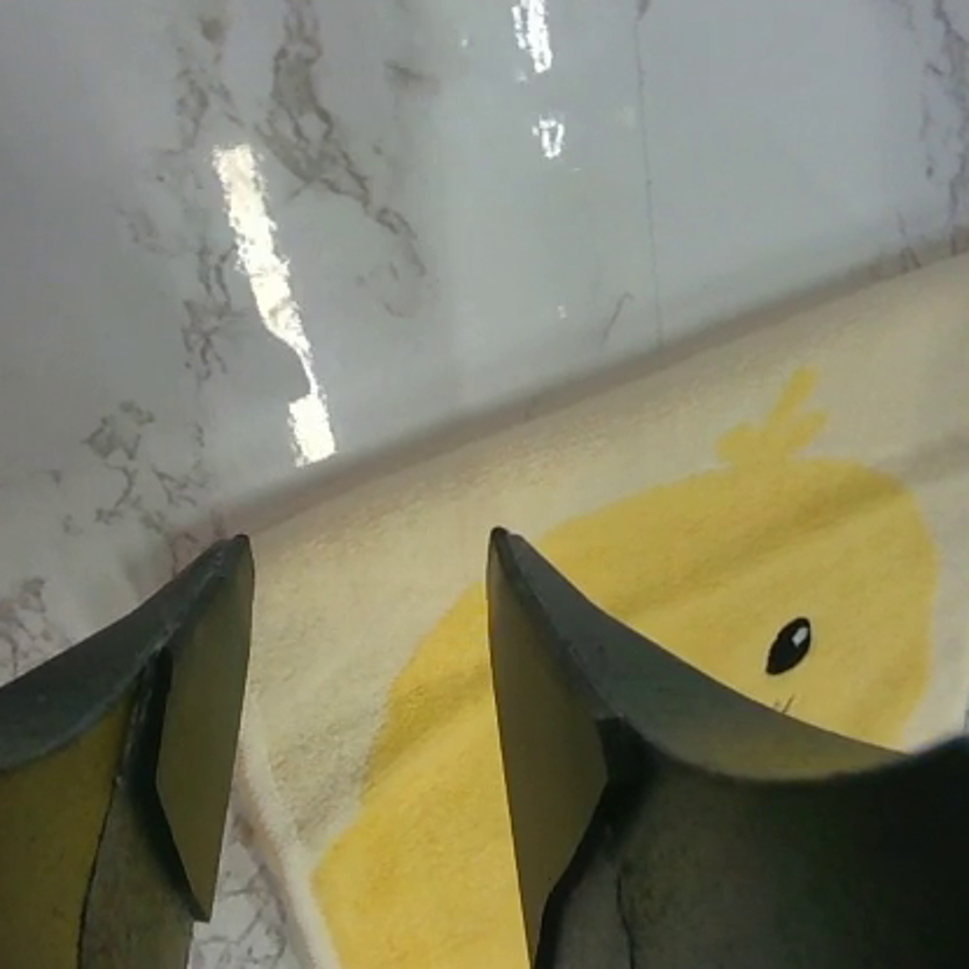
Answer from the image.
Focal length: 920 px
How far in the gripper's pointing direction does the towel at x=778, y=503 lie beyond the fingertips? The towel at x=778, y=503: 2.3 inches.
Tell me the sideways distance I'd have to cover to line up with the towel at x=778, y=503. I'd say 4.3 inches right.
